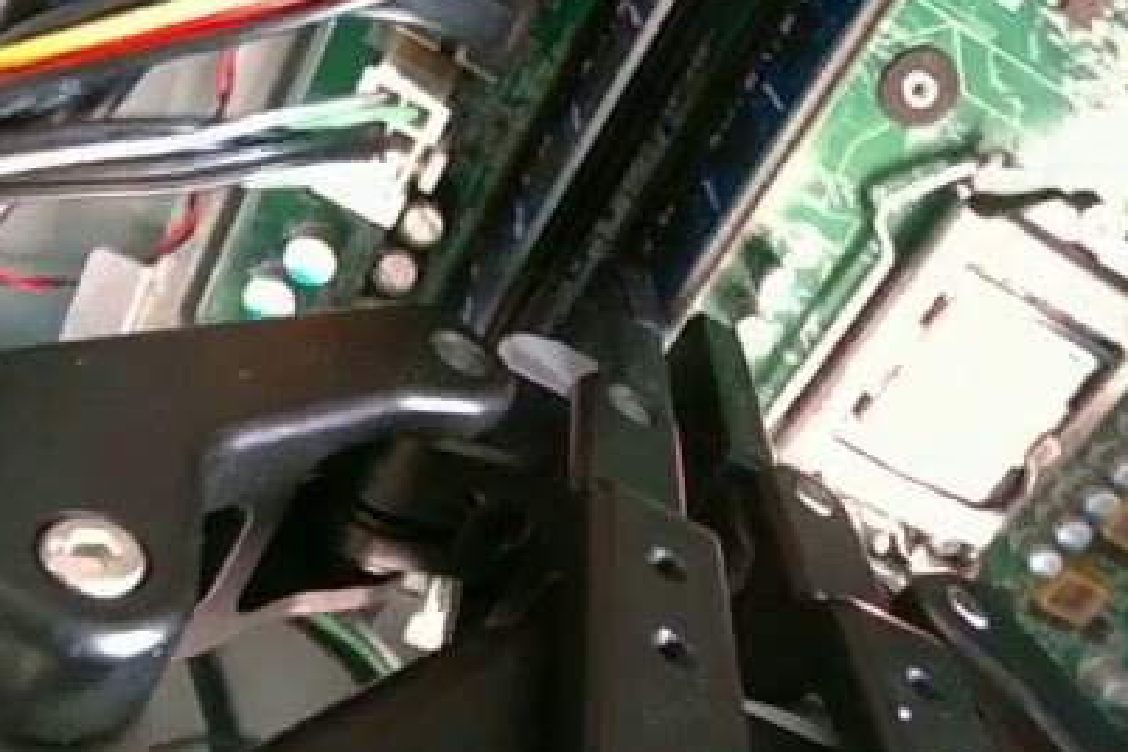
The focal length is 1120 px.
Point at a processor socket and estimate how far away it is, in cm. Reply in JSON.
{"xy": [989, 360], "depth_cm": 18.3}
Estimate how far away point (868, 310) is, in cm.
18.1
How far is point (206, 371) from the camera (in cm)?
9.5
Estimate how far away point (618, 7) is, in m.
0.151
